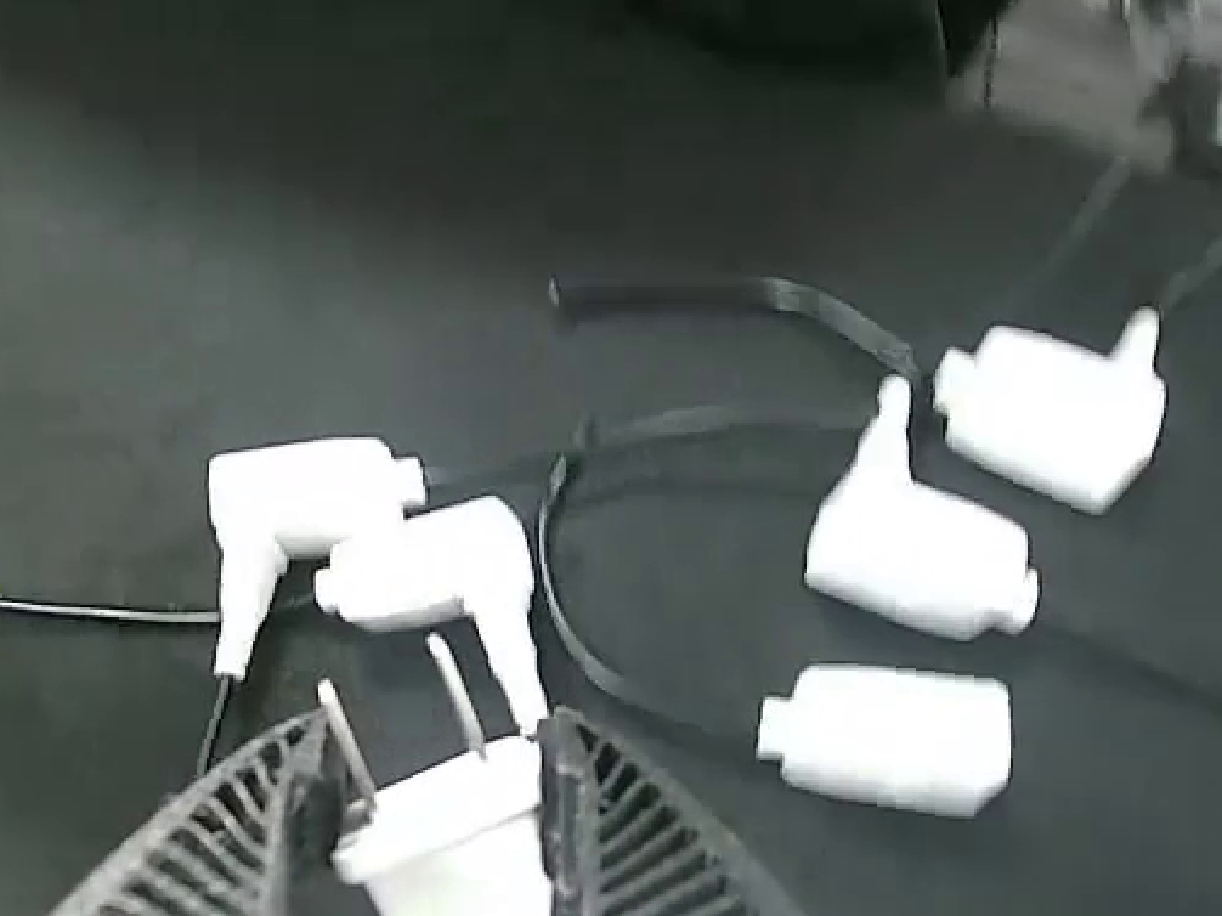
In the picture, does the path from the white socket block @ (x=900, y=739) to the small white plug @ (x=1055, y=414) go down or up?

up

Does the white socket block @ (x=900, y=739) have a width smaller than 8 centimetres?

Yes.

